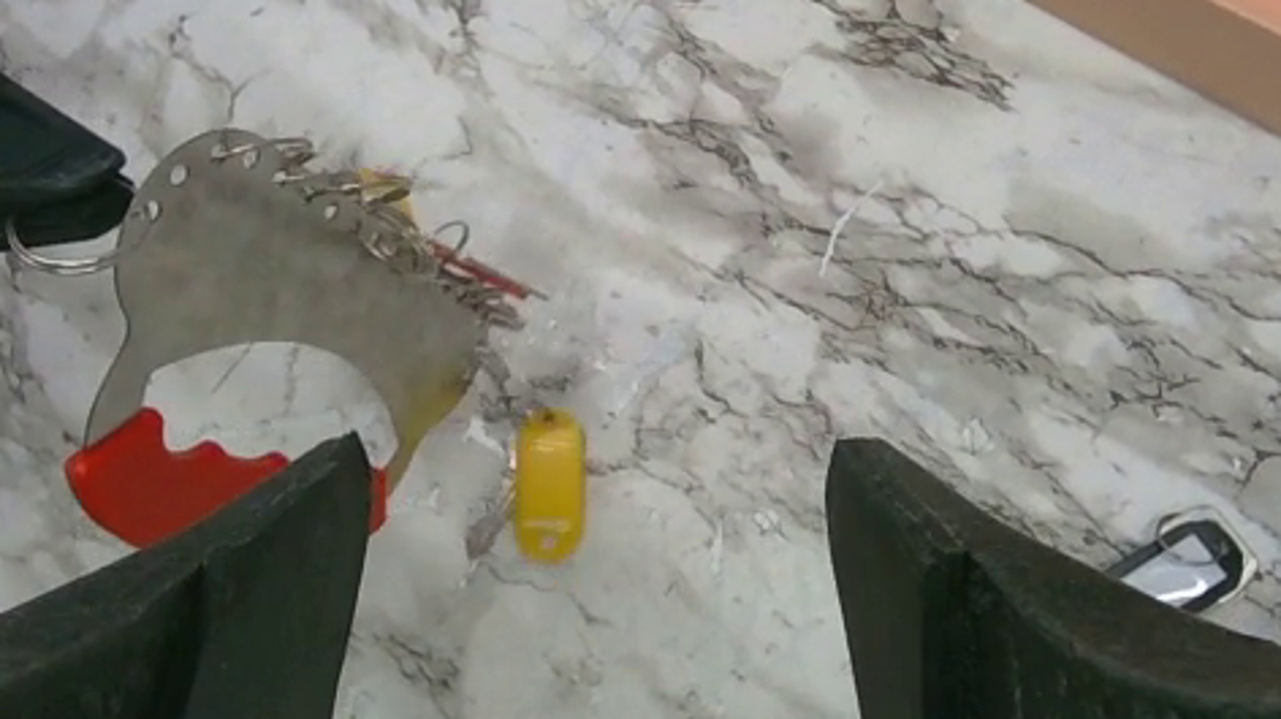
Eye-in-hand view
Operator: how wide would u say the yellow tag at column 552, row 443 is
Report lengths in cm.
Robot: Around 2.1 centimetres, I'd say.
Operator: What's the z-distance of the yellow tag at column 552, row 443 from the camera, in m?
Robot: 0.332 metres, roughly.
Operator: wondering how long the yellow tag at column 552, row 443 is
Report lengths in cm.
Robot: I'd say 4.7 centimetres.
